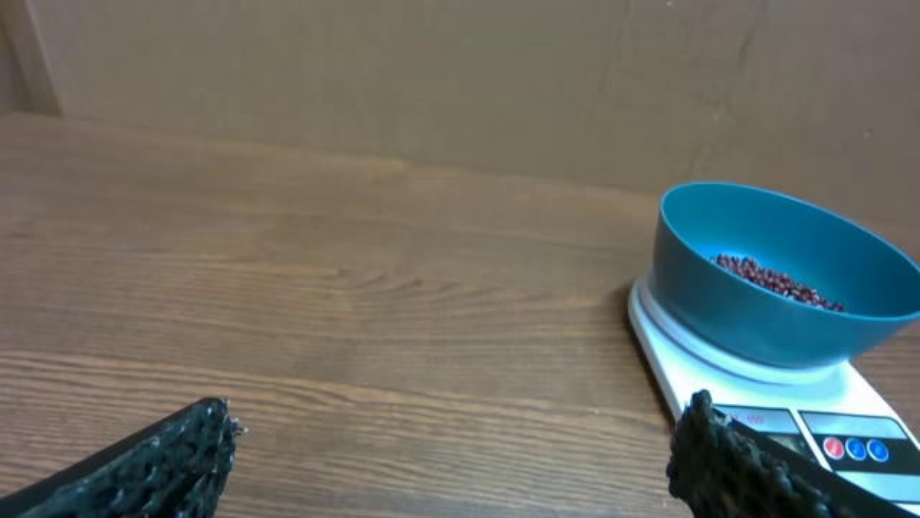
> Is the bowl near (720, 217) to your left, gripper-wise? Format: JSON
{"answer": false}
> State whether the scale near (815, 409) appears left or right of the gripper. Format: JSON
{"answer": "right"}
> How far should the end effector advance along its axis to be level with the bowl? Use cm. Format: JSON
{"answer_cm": 30.0}
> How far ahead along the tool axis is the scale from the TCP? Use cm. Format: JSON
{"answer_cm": 15.8}
